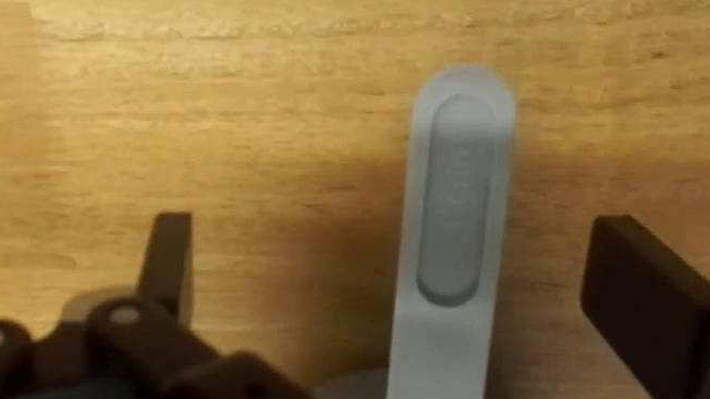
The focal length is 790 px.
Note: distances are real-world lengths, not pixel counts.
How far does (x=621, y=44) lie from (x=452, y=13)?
0.041m

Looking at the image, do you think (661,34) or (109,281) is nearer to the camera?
(661,34)

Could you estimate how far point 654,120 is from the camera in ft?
0.681

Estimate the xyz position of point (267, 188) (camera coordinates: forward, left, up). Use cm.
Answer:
(21.5, 2.4, 0.3)

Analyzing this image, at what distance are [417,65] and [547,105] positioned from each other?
0.034 meters

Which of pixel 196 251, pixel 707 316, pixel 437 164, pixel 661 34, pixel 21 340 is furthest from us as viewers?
pixel 196 251

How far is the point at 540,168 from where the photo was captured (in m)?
0.212

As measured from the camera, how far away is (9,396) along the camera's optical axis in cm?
9.9

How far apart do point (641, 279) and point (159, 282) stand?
84 millimetres

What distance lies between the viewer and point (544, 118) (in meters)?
0.208

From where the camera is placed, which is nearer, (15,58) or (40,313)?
(15,58)

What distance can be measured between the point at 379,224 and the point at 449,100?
0.236 feet

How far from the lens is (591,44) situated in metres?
0.202

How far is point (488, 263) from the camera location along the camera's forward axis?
0.158m

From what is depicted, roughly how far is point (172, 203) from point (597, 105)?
4.45 inches

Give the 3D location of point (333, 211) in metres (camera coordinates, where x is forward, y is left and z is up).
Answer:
(0.217, 0.006, -0.003)

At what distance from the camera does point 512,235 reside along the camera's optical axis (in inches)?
8.59

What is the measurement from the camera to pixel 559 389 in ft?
0.765

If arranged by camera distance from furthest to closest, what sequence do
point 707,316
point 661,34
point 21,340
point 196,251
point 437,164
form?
point 196,251
point 661,34
point 437,164
point 707,316
point 21,340

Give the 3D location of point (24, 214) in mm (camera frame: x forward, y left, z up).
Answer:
(218, 95, -5)

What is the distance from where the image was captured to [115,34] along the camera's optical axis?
201 millimetres

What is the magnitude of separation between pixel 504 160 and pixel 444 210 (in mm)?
15

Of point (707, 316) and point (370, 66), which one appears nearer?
point (707, 316)
